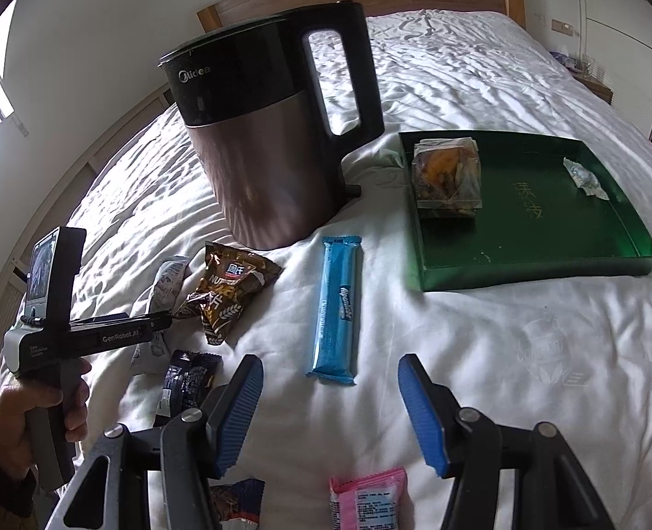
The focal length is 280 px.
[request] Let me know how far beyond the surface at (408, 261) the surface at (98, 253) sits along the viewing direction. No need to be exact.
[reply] 16cm
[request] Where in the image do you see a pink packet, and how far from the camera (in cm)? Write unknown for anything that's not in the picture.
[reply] (368, 517), 12cm
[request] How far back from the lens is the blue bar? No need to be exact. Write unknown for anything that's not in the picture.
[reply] 22cm
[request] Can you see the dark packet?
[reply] yes
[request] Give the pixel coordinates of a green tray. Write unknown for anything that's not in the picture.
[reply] (569, 235)
